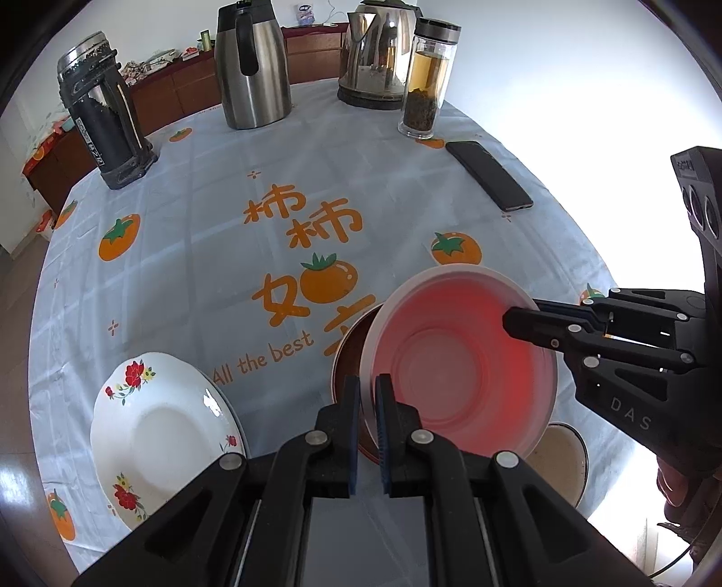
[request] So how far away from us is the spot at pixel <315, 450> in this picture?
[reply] 7.2cm
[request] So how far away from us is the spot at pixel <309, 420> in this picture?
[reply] 21.8cm
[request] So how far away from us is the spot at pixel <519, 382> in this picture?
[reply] 14.9cm
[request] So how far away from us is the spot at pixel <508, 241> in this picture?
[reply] 31.5cm
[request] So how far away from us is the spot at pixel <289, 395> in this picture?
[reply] 22.6cm
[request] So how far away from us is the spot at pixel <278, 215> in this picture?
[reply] 30.5cm
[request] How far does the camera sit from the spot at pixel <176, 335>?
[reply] 23.9cm
